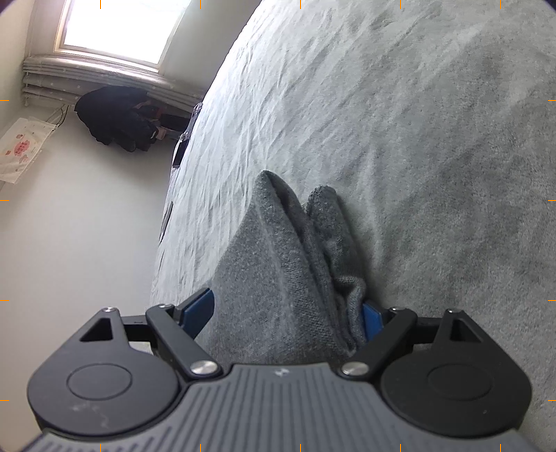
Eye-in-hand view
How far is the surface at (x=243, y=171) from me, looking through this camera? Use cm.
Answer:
~42 cm.
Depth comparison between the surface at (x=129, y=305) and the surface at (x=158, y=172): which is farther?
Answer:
The surface at (x=158, y=172).
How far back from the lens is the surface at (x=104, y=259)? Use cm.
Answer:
~162 cm.
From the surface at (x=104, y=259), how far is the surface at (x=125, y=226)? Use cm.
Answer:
~34 cm.
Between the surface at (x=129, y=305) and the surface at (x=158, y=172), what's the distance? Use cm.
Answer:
~130 cm.
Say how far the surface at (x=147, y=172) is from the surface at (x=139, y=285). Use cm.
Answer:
~111 cm.
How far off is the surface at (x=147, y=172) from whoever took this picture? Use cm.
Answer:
~220 cm.
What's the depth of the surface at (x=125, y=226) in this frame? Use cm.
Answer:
~184 cm.
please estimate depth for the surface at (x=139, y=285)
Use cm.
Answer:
~169 cm.
